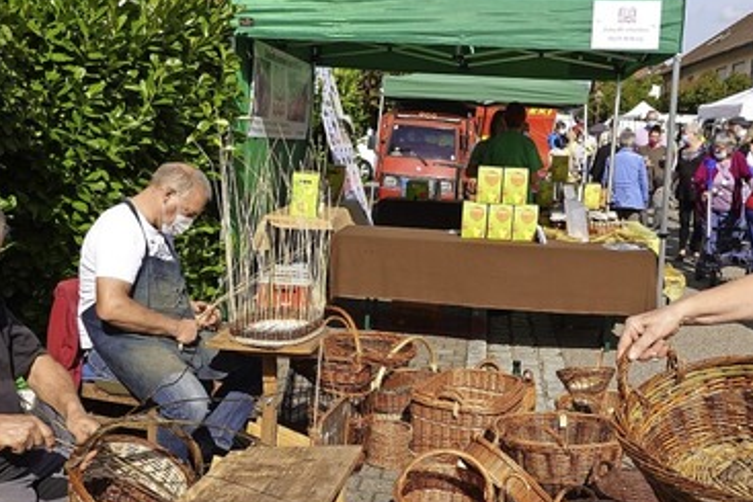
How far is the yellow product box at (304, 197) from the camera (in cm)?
657.8
